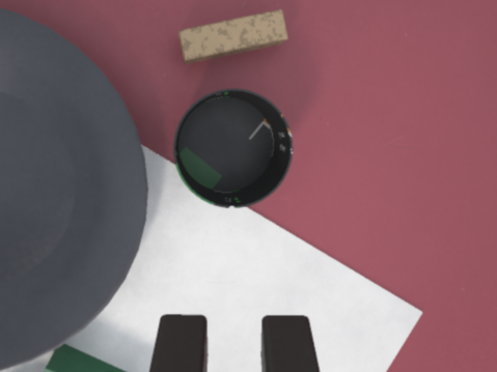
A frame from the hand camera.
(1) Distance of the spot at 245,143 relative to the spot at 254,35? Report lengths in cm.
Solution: 7.0
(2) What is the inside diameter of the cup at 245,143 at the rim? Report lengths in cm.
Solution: 6.6
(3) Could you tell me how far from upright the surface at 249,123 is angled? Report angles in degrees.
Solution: 90
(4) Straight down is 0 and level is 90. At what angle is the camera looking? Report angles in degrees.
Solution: 12
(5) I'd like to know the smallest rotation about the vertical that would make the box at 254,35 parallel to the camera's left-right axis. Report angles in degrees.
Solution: 12
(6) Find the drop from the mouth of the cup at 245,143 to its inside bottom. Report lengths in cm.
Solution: 4.2
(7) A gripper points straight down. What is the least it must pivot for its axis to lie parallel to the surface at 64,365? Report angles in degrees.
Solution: 0
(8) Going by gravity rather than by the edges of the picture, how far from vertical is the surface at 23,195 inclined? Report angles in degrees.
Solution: 90
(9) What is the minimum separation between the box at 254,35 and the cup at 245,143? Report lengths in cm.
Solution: 2.4
